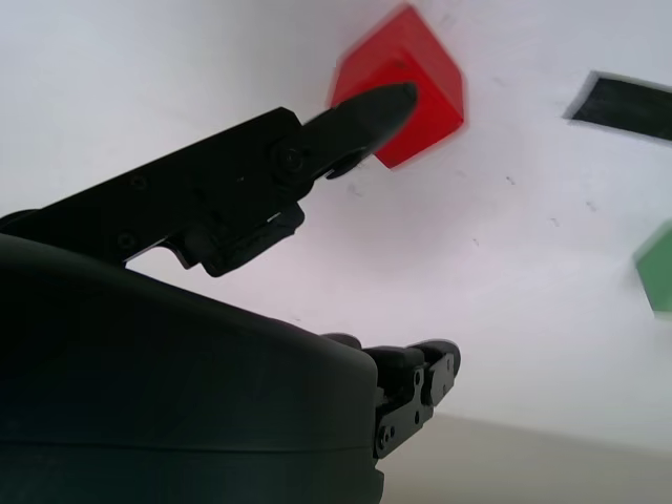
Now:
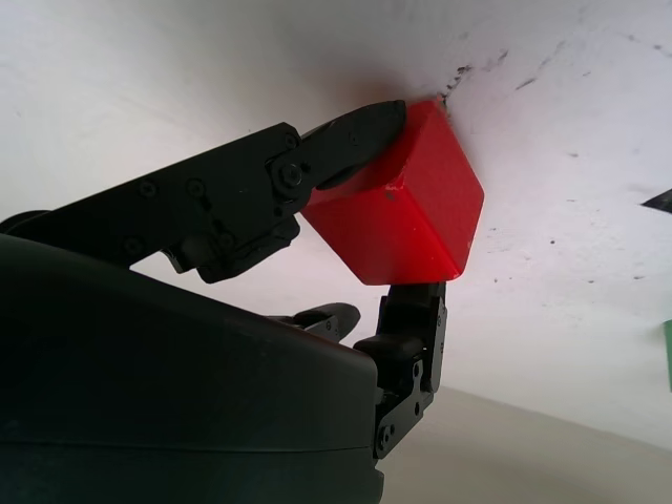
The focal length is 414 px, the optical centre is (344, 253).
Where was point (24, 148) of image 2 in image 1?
[59, 178]
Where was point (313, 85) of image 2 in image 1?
[297, 57]
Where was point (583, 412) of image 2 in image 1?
[604, 417]
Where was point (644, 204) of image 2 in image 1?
[563, 116]
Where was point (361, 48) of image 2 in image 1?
[329, 16]
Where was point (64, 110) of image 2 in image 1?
[99, 127]
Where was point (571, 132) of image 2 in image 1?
[492, 59]
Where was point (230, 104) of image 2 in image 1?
[235, 90]
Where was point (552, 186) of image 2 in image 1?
[493, 115]
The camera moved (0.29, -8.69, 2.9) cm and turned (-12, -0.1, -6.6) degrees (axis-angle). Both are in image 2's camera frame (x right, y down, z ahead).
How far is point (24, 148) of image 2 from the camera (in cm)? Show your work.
Same point in image 1: (59, 178)
Lens distortion: small
Without the rotation = (59, 178) rotated by (12, 0.1, 6.6) degrees = (56, 48)
Disparity in y = 48 − 148 = -100 px
Pixels from centre = 48 − 253 = -205 px
Depth = (focal length × move down − pixels from centre × move ahead) ÷ disparity = (414 × (-8.69) − (-205) × 2.9) ÷ (-100) = (-3597.66 − (-594.5)) ÷ (-100) = -3003.16 ÷ (-100) = 30.0 cm
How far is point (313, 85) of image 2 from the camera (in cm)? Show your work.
Same point in image 1: (297, 57)
Lens distortion: small
Without the rotation = (297, 57) rotated by (12, 0.1, 6.6) degrees = (323, -68)
Disparity in y = -68 − 85 = -153 px
Pixels from centre = -68 − 253 = -321 px
Depth = (focal length × move down − pixels from centre × move ahead) ÷ disparity = (414 × (-8.69) − (-321) × 2.9) ÷ (-153) = (-3597.66 − (-930.9)) ÷ (-153) = -2666.76 ÷ (-153) = 17.4 cm
